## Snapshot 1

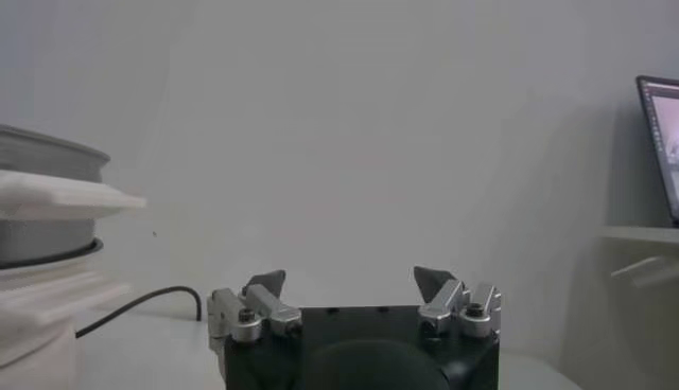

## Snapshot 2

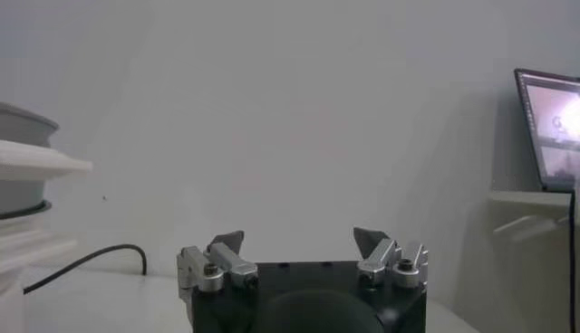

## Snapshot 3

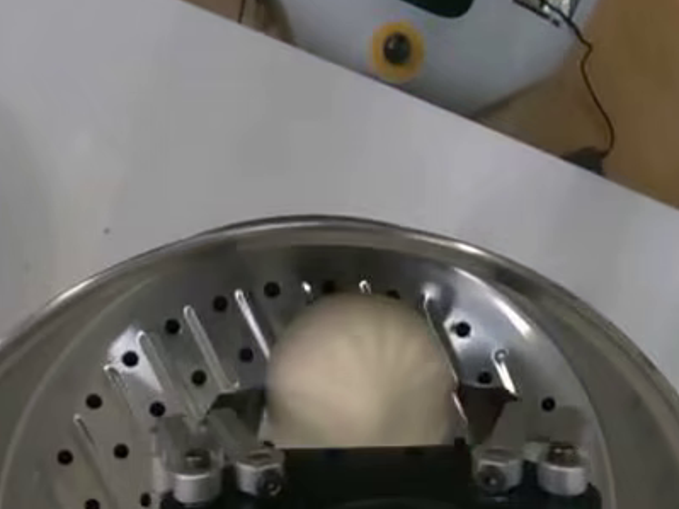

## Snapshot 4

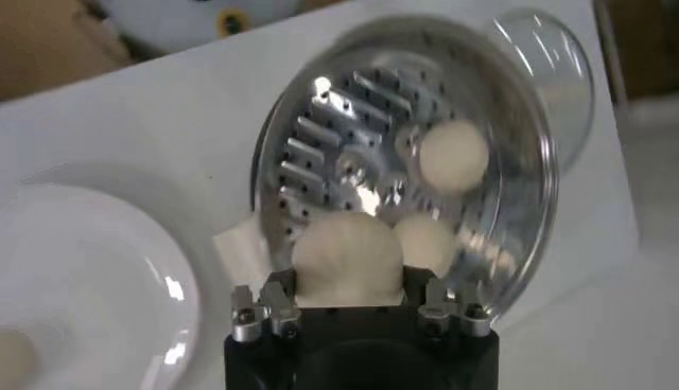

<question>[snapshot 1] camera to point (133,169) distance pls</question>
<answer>558 millimetres.</answer>
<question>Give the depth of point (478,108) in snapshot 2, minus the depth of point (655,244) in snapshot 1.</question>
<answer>102 millimetres.</answer>
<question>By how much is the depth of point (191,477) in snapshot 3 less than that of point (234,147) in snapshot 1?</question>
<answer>430 millimetres.</answer>
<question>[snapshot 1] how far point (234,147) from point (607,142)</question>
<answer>630 millimetres.</answer>
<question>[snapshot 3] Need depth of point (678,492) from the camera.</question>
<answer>207 millimetres.</answer>
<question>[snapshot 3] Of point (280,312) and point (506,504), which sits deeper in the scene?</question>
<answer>Point (280,312).</answer>
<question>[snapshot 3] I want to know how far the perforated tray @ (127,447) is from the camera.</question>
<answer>245 millimetres.</answer>
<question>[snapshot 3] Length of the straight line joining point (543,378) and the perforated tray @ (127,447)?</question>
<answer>190 millimetres.</answer>
